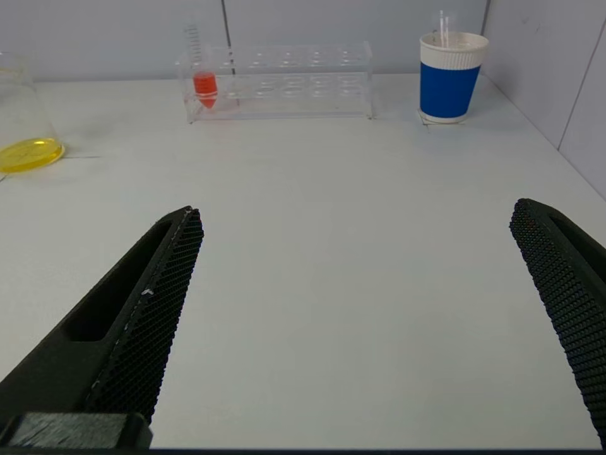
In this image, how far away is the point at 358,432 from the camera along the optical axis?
0.695 feet

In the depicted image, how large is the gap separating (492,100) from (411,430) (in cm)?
48.8

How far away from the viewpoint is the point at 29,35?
0.658 metres

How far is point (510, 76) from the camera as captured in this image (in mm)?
549

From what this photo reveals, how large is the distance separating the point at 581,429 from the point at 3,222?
1.524 feet

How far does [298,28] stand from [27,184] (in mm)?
432

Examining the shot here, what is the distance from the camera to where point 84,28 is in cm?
64.9

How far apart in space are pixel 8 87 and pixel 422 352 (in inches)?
17.57

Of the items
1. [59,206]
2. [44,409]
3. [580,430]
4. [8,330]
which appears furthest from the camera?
[59,206]

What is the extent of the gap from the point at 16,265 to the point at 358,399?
0.938 feet

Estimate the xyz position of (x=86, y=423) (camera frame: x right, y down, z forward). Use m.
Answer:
(-0.032, 0.029, 0.063)

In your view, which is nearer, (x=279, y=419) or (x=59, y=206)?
(x=279, y=419)

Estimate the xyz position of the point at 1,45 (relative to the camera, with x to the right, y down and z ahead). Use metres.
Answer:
(-0.470, -0.285, 0.668)

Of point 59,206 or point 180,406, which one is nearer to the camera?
point 180,406

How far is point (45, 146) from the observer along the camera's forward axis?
0.460 meters

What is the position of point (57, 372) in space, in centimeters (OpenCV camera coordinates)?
(-4.2, 2.5, 7.2)

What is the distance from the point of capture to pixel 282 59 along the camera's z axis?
2.189ft

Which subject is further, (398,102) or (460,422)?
(398,102)

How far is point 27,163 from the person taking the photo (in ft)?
1.481

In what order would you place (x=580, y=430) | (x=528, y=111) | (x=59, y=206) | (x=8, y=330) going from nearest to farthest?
(x=580, y=430)
(x=8, y=330)
(x=59, y=206)
(x=528, y=111)

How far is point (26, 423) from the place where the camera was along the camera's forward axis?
63 mm

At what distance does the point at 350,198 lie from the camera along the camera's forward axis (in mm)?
384

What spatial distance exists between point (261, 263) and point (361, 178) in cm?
15.0
